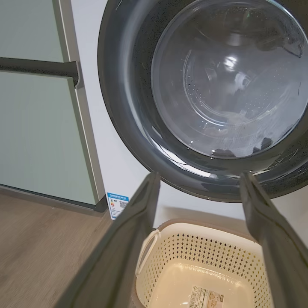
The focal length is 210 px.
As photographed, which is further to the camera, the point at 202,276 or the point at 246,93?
the point at 202,276

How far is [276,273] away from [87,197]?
66.4 cm

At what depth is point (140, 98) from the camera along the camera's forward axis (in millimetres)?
434

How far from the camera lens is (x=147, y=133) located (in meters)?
0.459

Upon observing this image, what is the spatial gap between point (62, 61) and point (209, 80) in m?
0.293

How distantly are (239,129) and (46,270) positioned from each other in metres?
0.614

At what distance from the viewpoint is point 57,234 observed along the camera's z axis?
2.354 ft

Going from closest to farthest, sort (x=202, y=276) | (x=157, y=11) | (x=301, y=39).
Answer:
(x=301, y=39), (x=157, y=11), (x=202, y=276)

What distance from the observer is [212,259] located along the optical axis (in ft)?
1.795

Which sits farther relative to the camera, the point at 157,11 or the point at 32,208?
the point at 32,208

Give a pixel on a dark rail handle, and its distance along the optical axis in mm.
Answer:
[1,66], 526 mm

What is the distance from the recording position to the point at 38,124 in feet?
1.890

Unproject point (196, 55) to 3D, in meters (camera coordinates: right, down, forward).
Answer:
(0.076, -0.183, 0.379)

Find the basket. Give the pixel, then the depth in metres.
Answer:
(193,244), 0.550 metres

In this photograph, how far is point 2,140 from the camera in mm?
657

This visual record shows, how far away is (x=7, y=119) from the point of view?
1.983 feet

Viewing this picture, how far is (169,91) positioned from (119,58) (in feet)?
0.357

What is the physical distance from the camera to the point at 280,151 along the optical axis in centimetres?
36.5

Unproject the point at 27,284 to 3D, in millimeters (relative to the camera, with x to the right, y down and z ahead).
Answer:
(-312, 326, 595)
